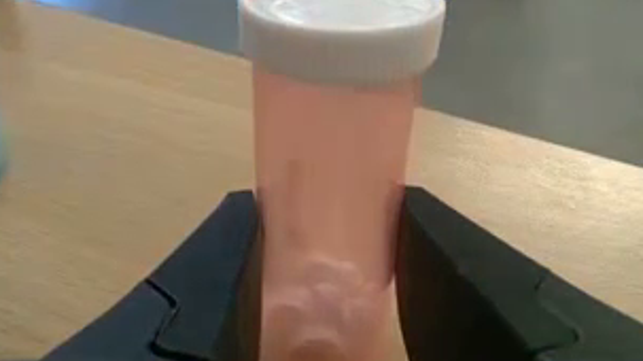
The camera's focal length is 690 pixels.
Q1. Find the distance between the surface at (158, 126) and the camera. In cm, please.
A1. approx. 15.9 cm

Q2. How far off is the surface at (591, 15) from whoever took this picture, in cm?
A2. approx. 230.0 cm

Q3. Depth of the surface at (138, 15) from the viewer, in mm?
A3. approx. 2038 mm

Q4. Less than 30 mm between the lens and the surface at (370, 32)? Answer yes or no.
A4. no

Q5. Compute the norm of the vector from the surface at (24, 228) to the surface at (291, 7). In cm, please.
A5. approx. 8.2 cm

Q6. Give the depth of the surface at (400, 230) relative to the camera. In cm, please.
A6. approx. 9.8 cm

